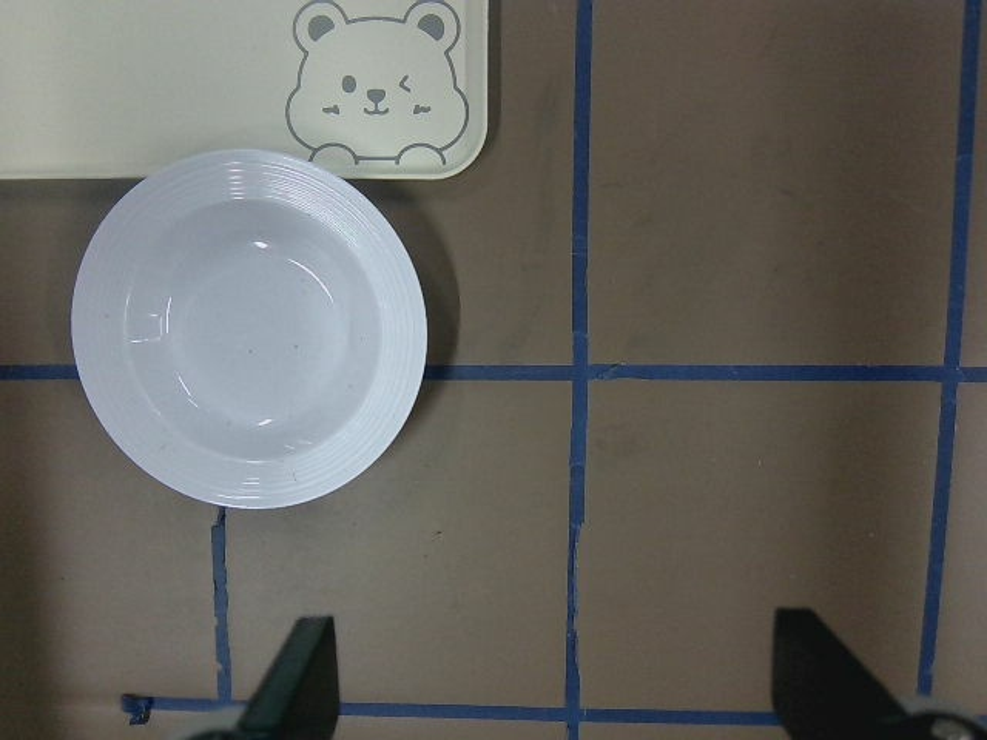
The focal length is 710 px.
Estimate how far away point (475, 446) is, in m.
0.477
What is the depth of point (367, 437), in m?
0.453
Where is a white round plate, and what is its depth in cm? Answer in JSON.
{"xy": [249, 309], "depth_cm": 46.7}
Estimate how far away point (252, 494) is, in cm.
45.5
